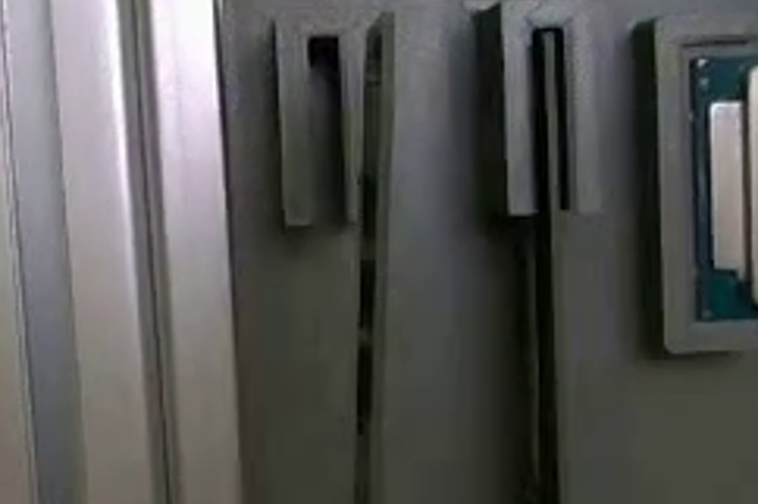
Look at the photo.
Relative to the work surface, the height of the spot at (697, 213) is 1.8 centimeters.
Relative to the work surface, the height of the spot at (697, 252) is 1.7 centimeters.
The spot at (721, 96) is 1.9 centimeters above the work surface.
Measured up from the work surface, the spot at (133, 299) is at 0.0 centimeters.
